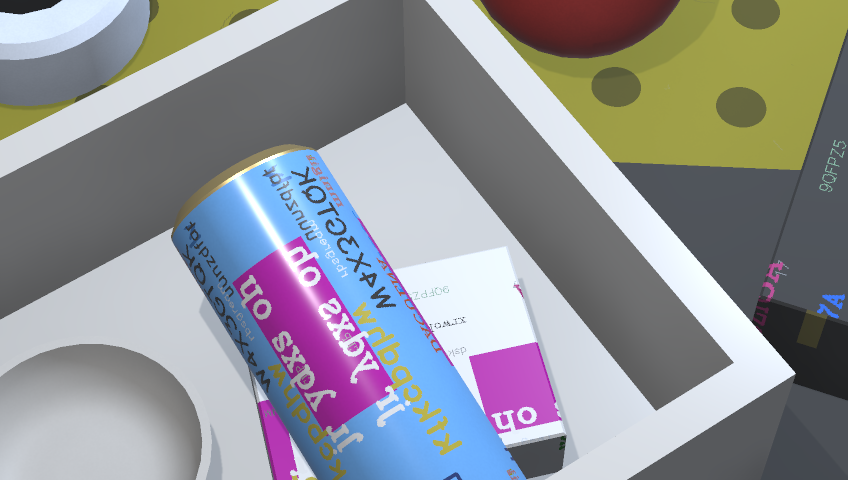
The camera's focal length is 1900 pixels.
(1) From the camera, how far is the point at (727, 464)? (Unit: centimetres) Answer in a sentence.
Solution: The scene depth at the point at (727, 464) is 57.1 cm.
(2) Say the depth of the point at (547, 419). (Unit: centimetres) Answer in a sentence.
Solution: The depth of the point at (547, 419) is 58.6 cm.
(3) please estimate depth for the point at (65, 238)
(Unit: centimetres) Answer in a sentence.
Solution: In camera coordinates, the point at (65, 238) has a depth of 62.5 cm.
